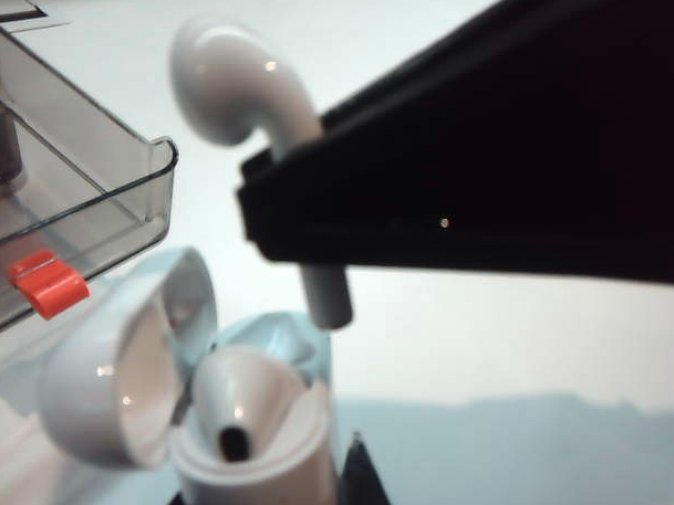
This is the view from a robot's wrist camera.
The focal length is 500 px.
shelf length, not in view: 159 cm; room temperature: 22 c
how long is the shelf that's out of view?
159 cm

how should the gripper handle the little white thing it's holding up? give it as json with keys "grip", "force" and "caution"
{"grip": "hold it by the stem", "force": "light", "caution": "don't squeeze hard or drop it, it's small, smooth and could slip"}

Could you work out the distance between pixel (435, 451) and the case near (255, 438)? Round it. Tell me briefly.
Approximately 20 cm.

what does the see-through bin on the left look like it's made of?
it looks like clear plastic.

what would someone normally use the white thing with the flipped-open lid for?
storing and charging wireless earphones

